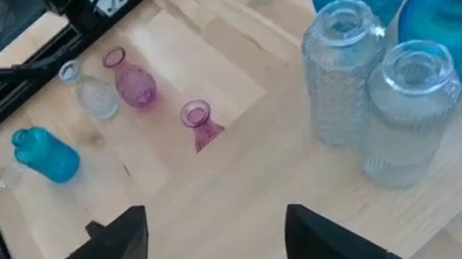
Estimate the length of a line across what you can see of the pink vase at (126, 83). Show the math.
Actual span ≈ 5.1 cm
Opposite edges: (118, 92), (140, 68)
Apparent span = sqrt((140 - 118)^2 + (92 - 68)^2) = 33 px
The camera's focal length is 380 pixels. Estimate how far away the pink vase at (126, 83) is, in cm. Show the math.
Distance = focal length * actual span / apparent span = 380 * 5.1 / 33 = 58.7 cm
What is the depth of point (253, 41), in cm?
61.8
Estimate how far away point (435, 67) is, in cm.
21.6
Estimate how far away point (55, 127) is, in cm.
69.0
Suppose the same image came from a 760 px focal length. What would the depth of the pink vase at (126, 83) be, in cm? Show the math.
Distance = focal length * actual span / apparent span = 760 * 5.1 / 33 = 117.5 cm
